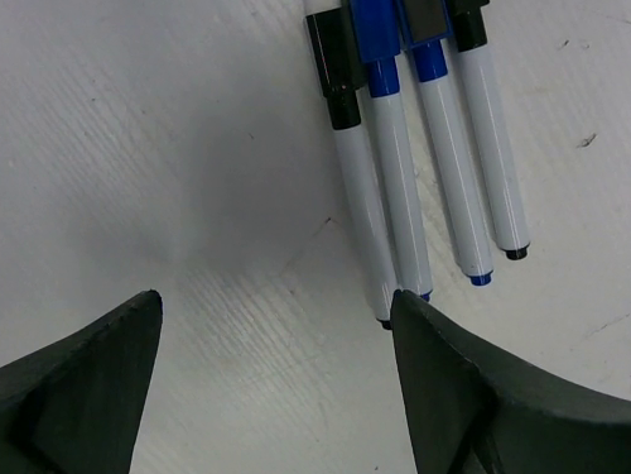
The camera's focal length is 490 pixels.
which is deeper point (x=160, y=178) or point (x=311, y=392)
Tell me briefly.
Point (x=311, y=392) is deeper.
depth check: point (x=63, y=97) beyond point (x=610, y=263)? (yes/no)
no
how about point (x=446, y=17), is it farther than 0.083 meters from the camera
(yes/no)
yes
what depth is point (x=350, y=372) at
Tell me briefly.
Point (x=350, y=372) sits about 0.18 meters away.
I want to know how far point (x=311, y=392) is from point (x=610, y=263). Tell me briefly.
0.12 meters or so.
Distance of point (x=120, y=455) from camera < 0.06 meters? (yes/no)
no
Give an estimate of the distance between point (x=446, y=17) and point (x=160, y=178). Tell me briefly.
About 0.10 meters, straight-line.
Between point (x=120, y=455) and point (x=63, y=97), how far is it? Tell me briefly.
I'd say 0.10 meters.
